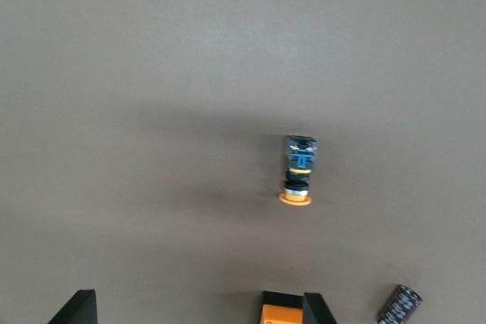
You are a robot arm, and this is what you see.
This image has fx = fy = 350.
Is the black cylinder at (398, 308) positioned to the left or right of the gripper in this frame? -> Measured against the claw, the black cylinder at (398, 308) lies right.
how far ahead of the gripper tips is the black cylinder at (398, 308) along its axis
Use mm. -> Looking down the gripper's axis, the fingertips are behind the black cylinder at (398, 308) by 281 mm.
